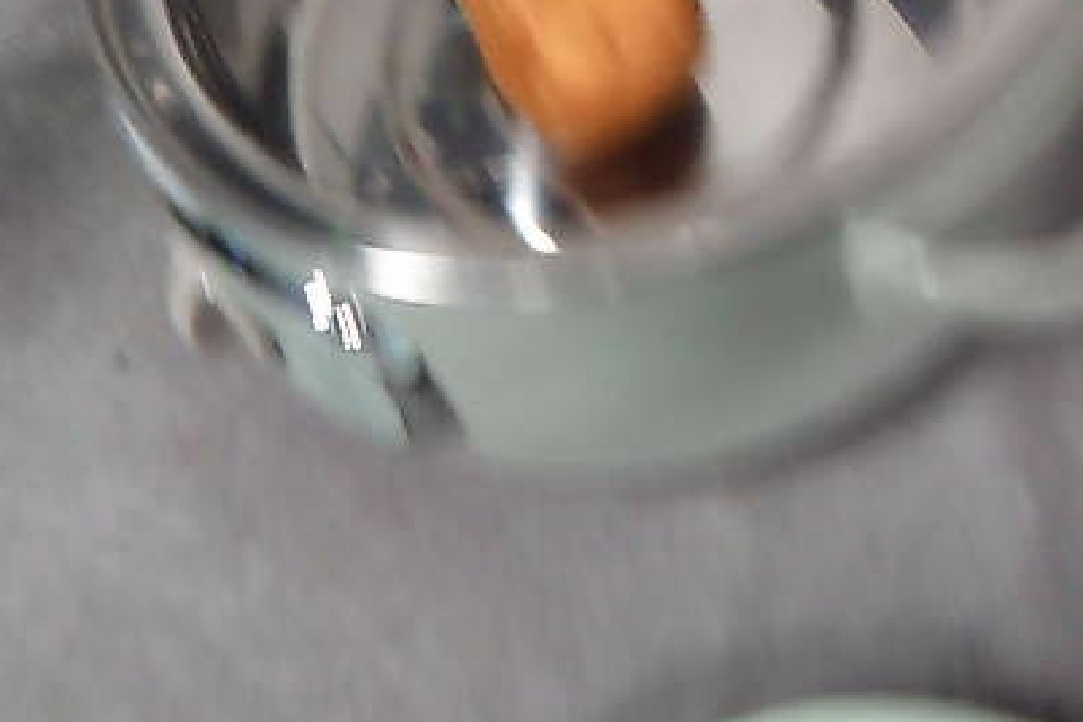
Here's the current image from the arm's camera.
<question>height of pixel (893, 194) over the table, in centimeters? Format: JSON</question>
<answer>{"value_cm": 12.9}</answer>
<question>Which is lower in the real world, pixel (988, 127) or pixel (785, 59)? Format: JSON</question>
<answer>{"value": "pixel (785, 59)"}</answer>
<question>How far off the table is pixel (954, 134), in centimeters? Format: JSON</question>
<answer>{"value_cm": 13.1}</answer>
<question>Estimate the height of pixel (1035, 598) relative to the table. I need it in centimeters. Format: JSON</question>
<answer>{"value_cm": 0.0}</answer>
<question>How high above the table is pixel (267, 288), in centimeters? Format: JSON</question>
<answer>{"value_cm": 11.6}</answer>
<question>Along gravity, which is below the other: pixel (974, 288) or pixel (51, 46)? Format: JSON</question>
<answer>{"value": "pixel (51, 46)"}</answer>
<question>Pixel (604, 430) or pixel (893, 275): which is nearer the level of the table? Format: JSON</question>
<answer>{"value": "pixel (604, 430)"}</answer>
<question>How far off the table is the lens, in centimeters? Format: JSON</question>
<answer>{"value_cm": 34.6}</answer>
